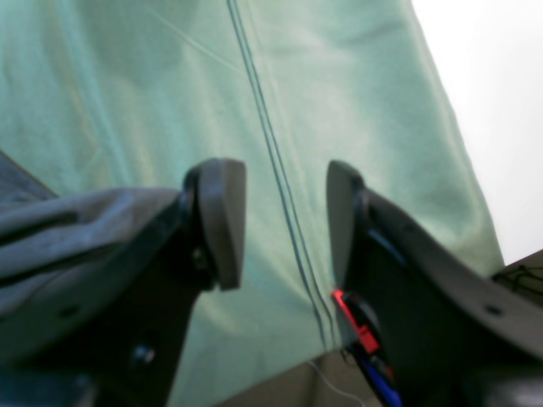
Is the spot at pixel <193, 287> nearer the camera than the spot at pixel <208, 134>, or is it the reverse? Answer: spot at pixel <193, 287>
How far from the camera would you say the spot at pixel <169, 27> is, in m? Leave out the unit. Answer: 0.259
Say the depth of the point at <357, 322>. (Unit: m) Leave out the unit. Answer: 0.235
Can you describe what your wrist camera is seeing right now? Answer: A pale green cloth is spread across most of the view, with a bunched piece of grey-blue fabric on the left. Two dark gripper fingers reach in from the bottom, with something red and blue beside the right one. A plain white area fills the upper right corner, and a brownish surface shows at the bottom.
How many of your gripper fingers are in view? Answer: Two
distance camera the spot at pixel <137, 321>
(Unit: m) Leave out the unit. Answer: 0.067
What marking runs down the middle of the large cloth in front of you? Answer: A pair of thin, dark, roughly parallel lines that look like a seam or stitching runs down it.
